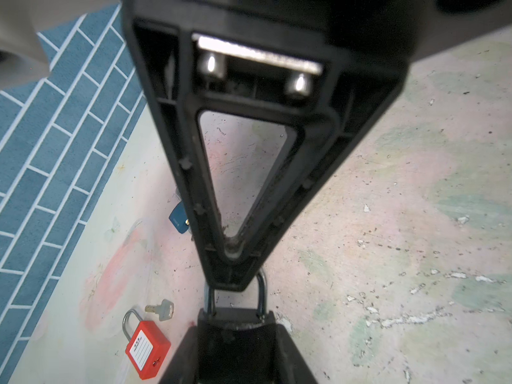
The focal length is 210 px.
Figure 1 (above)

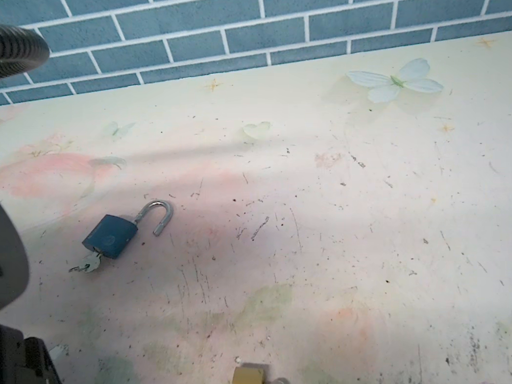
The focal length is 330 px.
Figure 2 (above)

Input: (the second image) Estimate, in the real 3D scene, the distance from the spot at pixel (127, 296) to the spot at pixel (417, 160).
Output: 0.297 m
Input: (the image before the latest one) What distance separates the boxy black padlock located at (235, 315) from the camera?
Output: 0.085 m
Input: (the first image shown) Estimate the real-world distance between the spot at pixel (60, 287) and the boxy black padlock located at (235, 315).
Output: 0.517 m
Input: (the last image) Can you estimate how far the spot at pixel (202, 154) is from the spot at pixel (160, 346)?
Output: 0.213 m
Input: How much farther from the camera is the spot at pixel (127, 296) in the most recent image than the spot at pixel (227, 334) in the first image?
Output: 0.198 m
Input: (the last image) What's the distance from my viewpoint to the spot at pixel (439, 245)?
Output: 0.259 m
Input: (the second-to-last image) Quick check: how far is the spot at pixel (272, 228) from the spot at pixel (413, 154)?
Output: 0.201 m
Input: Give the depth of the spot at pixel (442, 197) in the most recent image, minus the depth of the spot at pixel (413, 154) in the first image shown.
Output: 0.077 m
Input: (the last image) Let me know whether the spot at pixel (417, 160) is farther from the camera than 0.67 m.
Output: Nope
